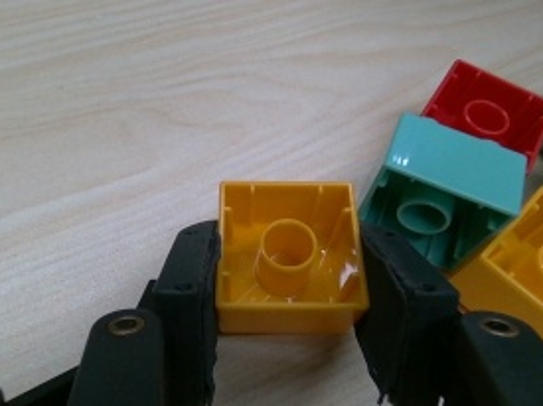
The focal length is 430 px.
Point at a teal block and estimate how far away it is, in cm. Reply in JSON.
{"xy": [445, 194], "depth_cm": 10.4}
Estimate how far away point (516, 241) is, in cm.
10.9
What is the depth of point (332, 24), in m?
0.171
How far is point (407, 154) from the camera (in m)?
0.100
